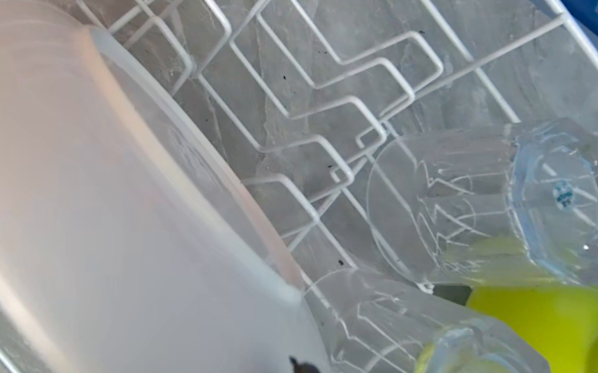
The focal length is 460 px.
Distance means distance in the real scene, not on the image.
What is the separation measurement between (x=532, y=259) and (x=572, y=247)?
0.075 ft

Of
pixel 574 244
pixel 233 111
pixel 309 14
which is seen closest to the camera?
pixel 574 244

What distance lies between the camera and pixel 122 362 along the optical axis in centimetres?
7.0

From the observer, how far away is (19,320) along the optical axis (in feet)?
0.201

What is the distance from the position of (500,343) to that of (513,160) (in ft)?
0.229

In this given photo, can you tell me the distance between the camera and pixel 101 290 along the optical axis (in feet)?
0.236

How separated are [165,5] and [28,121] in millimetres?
206

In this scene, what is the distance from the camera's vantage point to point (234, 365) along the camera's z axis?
0.090 m

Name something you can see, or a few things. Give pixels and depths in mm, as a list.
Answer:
- lime-green bowl (589, 369): 272 mm
- dark-rimmed plate (74, 167): 80 mm

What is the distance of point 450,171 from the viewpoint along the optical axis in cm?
23.9

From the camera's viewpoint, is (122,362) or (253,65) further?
(253,65)

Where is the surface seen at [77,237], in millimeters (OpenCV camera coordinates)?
(-37, 8, 73)

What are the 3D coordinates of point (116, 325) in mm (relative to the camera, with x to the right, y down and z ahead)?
(-29, 20, 71)

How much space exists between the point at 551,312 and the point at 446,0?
8.28 inches

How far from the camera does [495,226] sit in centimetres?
22.0

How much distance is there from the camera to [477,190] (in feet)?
0.739

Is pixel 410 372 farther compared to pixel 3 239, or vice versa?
pixel 410 372

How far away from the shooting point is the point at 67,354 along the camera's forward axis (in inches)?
2.49
